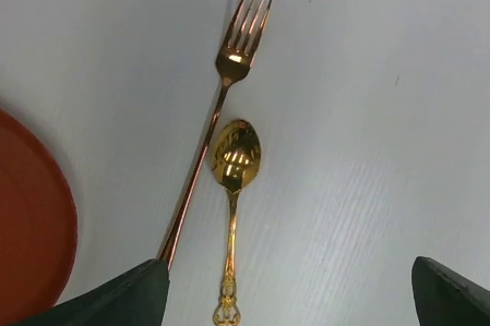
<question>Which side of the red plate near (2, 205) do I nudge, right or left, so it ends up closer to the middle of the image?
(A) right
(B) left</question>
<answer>B</answer>
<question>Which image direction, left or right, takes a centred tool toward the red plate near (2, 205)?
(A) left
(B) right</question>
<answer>A</answer>
